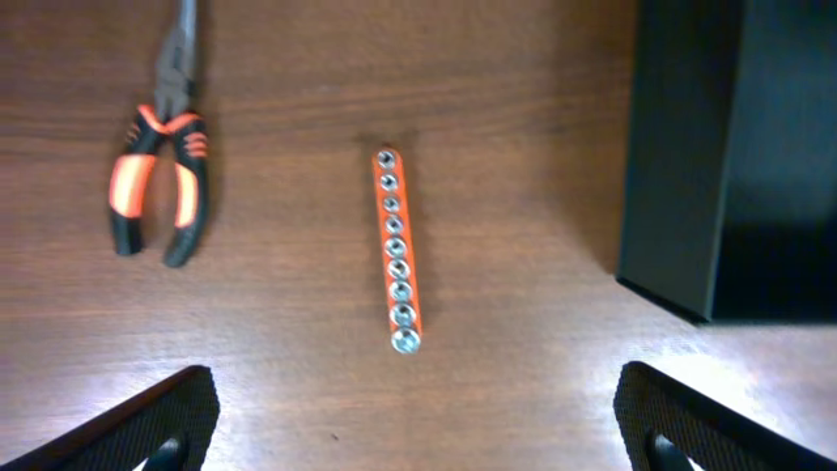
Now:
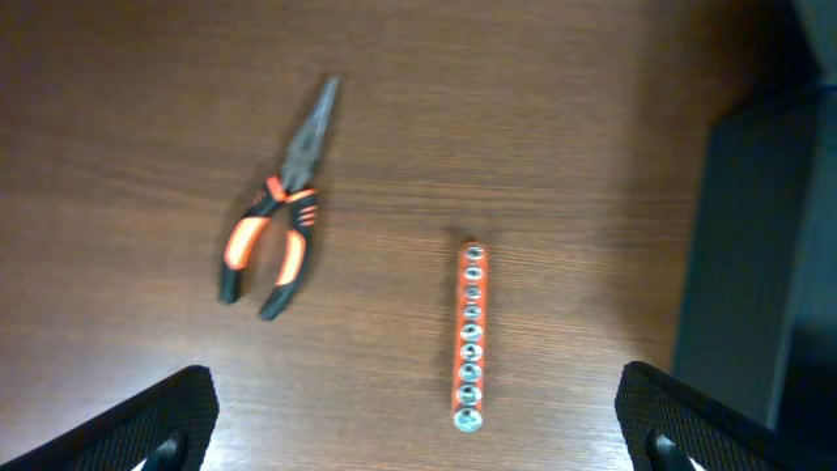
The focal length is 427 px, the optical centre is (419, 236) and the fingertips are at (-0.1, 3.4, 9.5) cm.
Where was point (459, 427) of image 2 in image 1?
[400, 350]
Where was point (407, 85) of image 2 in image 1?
out of view
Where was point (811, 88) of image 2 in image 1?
out of view
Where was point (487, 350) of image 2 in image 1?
[418, 265]
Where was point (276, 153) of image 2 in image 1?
[147, 78]
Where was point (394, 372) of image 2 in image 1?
[326, 303]
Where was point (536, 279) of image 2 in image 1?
[464, 181]
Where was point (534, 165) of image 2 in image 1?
[444, 50]
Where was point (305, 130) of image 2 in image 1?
[170, 43]
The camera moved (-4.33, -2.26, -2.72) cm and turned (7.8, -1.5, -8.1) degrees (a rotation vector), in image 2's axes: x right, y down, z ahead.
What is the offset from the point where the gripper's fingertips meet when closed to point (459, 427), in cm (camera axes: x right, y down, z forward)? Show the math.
In image 1: (400, 350)
Lens distortion: small
With the camera's turn undone = (400, 350) rotated by (-7.8, 1.5, 8.1) degrees = (390, 411)
Parallax in x = 390 - 459 = -69 px
Pixels from centre = 390 - 419 = -29 px
Depth = (focal length * move right - pixels from centre * move ahead) / parallax = (427 * (-4.33) - (-29) * (-2.72)) / (-69) = (-1848.91 - 78.88) / (-69) = -1927.79 / (-69) = 27.9 cm
Right of the camera = (x - centre x) * depth / focal length = (459 - 419) * 27.9 / 427 = 2.6 cm
Down from the camera = (y - centre y) * depth / focal length = (427 - 236) * 27.9 / 427 = 12.5 cm
Offset = (right, down, depth) - fingertips = (2.6, 12.5, 27.9) - (-0.1, 3.4, 9.5) = (2.7, 9.1, 18.4) cm
Between the fingers? no
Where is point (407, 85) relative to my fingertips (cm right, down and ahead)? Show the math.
In image 1: out of view, so can't triangulate
Depth ≈ 28.9 cm
Right of the camera = (x - centre x) * depth / focal length = (407 - 419) * 28.9 / 427 = -0.8 cm
Down from the camera = (y - centre y) * depth / focal length = (85 - 236) * 28.9 / 427 = -10.2 cm
Offset = (right, down, depth) - fingertips = (-0.8, -10.2, 28.9) - (-0.1, 3.4, 9.5) = (-0.7, -13.6, 19.4) cm
Between the fingers? no
